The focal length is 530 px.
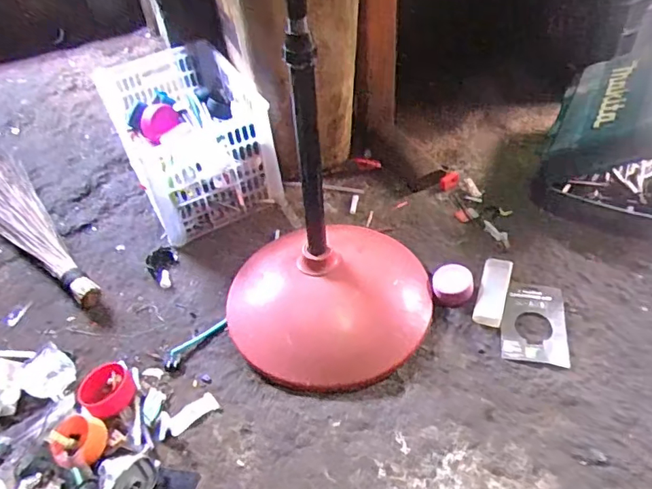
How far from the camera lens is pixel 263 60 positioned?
1.053 m

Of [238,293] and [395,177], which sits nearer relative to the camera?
[238,293]

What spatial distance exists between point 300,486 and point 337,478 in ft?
0.192

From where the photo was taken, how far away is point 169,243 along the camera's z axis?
3.888ft

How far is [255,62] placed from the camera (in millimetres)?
1059

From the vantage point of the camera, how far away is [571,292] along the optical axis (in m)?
1.051

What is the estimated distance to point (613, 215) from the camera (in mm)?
1131

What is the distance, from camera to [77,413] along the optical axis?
83.5 centimetres

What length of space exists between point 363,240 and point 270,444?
1.450 feet

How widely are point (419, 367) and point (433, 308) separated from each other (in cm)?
13.5

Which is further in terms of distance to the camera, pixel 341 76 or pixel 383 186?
pixel 383 186

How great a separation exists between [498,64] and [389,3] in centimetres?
51.7

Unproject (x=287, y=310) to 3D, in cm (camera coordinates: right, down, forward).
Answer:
(-7.2, 12.4, 99.8)

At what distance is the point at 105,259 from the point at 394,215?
0.638 meters

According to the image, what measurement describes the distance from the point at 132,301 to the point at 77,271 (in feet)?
0.420

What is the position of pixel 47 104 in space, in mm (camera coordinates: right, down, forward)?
(-773, -390, 1478)

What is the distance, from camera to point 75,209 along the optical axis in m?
1.235

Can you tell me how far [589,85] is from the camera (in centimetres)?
118.6

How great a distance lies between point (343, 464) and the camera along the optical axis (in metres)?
0.835

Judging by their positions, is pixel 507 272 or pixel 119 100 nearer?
pixel 507 272

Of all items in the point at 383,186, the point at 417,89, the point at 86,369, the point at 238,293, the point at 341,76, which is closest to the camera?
the point at 86,369

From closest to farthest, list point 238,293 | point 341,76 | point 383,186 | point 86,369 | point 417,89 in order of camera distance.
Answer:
point 86,369 → point 238,293 → point 341,76 → point 383,186 → point 417,89

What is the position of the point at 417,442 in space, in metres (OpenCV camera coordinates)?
(0.147, 0.318, 0.855)
